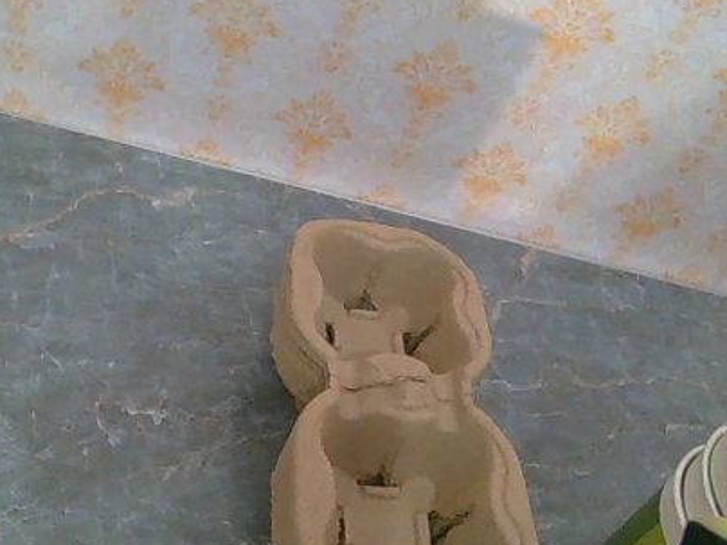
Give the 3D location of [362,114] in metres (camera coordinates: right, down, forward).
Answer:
(-0.001, -0.116, 0.525)

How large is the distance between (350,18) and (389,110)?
0.075m

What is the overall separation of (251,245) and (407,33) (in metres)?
0.177

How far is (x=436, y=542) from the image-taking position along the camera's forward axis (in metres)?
0.327

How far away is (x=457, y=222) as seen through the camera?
589 mm

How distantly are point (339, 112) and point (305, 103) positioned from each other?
2.6cm

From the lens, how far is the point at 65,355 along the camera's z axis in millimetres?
370

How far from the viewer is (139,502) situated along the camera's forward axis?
0.329m

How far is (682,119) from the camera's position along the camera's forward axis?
1.756 ft

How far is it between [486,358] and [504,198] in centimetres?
25.2

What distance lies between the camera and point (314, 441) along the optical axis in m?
0.295

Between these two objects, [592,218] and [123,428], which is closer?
[123,428]

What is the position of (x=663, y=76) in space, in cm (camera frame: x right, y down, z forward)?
(20.8, -13.6, 51.0)

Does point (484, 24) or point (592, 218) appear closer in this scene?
point (484, 24)

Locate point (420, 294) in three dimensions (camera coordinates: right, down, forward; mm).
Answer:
(32, 12, 403)

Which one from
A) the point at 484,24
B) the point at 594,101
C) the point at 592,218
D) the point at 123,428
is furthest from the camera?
the point at 592,218

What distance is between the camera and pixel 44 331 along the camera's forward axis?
14.78 inches

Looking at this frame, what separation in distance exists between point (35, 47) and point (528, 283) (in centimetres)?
39.3

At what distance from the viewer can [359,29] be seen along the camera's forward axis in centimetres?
48.0

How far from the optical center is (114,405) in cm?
36.0

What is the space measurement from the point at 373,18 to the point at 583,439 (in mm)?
305

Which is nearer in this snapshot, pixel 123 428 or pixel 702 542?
pixel 702 542

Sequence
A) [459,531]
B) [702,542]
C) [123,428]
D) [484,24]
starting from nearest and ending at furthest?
[702,542] < [459,531] < [123,428] < [484,24]
